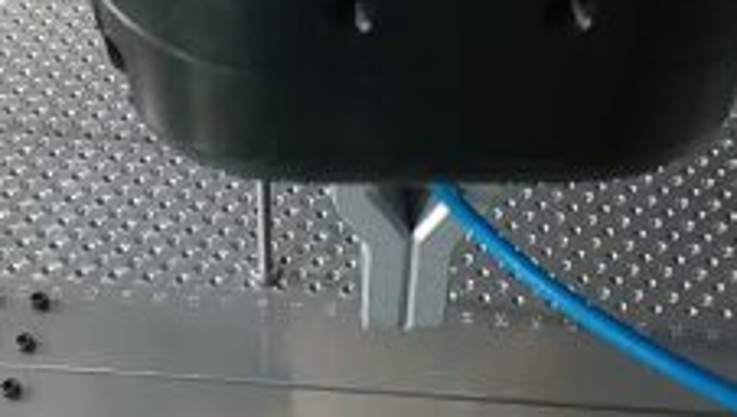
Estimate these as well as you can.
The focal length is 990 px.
Pixel (552,324) is at a depth of 0.577 meters.
Between pixel (53,408) and pixel (539,226), the one that comes first in depth is pixel (53,408).
The depth of pixel (40,350) is 0.542 meters.
The camera's distance to pixel (233,386) comes out to 0.536 meters.
